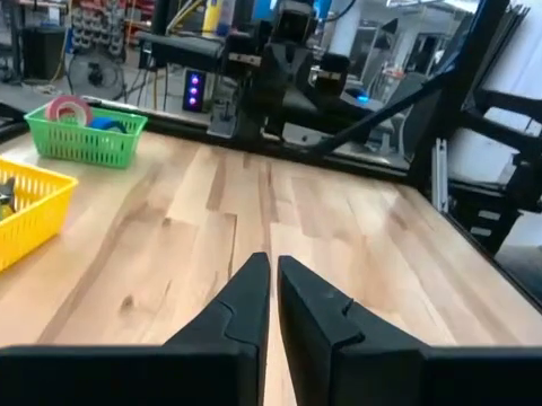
The surface at (487, 205) has a depth from the camera of 80.8 centimetres.
The surface at (228, 217) has a depth from the camera of 48.6 centimetres.
The surface at (527, 188) has a depth from the camera of 79.6 centimetres.
The surface at (174, 319) has a depth from the camera of 30.4 centimetres.
The surface at (344, 270) has a depth from the camera of 44.2 centimetres.
